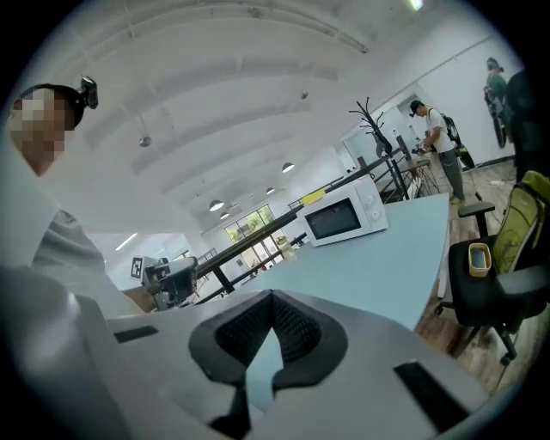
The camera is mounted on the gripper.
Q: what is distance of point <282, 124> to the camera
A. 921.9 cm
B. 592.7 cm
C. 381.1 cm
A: C
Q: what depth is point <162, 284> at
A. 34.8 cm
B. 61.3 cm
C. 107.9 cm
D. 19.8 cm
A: D
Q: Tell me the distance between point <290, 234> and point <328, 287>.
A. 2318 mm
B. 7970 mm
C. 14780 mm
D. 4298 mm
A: B
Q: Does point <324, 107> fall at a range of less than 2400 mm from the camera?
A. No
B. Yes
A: A
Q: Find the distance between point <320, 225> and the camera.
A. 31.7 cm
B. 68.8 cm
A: B
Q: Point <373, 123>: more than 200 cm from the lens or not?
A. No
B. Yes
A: A
